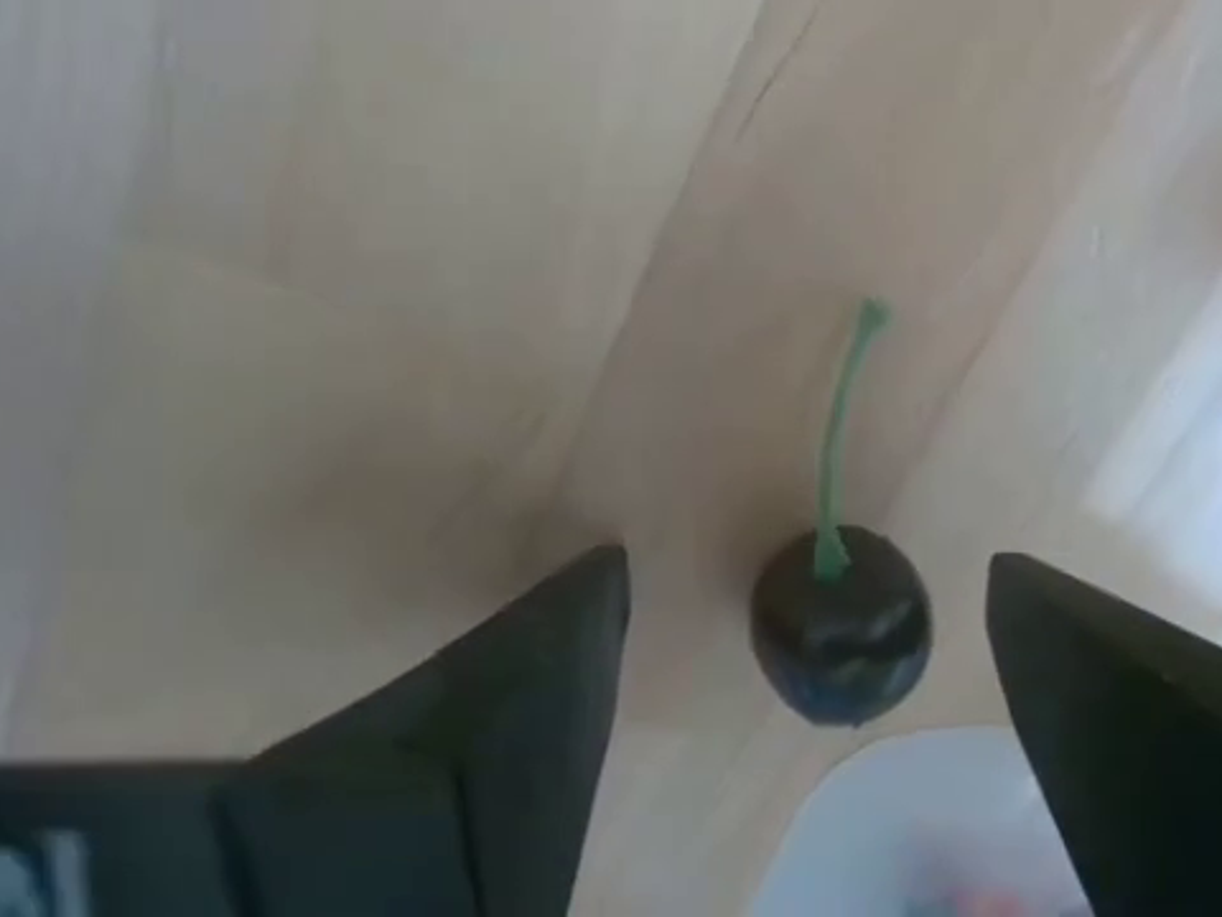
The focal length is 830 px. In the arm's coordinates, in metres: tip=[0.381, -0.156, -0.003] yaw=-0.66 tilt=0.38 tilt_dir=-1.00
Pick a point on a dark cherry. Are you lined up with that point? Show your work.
Dark cherry: pixel (838, 625)
Spot straight below the gripper: (791, 596)
Gap right in the picture ≈ 0.004 m
Gap up in the picture ≈ 0.000 m
Picture right, in the arm's axes = (cos(yaw), sin(yaw)) = (cos(-0.66), sin(-0.66)) = (0.790, -0.613)
Picture up, in the arm's axes = (-sin(yaw), cos(yaw)) = (0.613, 0.790)
Move = gap right * picture right + gap up * picture up = 0.004 * (0.790, -0.613) + 0.000 * (0.613, 0.790) = (0.003, -0.002) m
New position = tip + move = (0.381, -0.156) + (0.003, -0.002) = (0.384, -0.158) m
Length of the move = sqrt(0.003^2 + (-0.002)^2) = 0.004 m
Lined up (within 0.02 m)? 0.004 < 0.02, so yes
